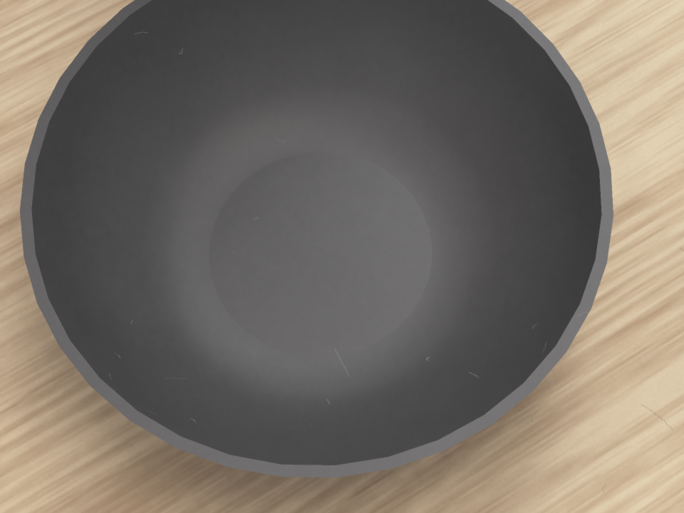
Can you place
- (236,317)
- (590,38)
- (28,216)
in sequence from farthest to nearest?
(590,38), (236,317), (28,216)

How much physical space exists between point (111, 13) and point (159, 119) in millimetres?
53

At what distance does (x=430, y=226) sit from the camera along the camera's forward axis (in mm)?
436

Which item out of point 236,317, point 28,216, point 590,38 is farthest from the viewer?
point 590,38

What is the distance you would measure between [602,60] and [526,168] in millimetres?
57

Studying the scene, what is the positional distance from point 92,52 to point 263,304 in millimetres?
82

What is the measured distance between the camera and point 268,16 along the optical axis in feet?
1.435

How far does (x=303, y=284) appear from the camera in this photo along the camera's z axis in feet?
1.410

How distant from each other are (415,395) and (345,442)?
0.026 meters

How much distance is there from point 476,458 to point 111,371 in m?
0.100

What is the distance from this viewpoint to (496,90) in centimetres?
42.9

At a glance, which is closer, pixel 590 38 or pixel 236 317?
pixel 236 317

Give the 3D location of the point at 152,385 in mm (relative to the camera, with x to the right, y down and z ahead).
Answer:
(-48, 33, 397)

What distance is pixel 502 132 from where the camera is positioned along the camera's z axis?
430mm

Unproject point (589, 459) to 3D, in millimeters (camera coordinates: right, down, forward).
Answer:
(66, 54, 413)

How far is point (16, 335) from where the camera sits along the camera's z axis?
1.408 feet

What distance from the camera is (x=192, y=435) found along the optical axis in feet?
1.242

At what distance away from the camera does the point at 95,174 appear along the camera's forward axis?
1.381ft

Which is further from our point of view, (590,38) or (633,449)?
(590,38)

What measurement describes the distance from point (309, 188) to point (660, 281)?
10.2 centimetres

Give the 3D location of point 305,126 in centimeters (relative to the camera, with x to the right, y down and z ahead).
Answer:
(-1.1, -3.8, 44.8)

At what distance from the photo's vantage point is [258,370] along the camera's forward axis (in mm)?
419
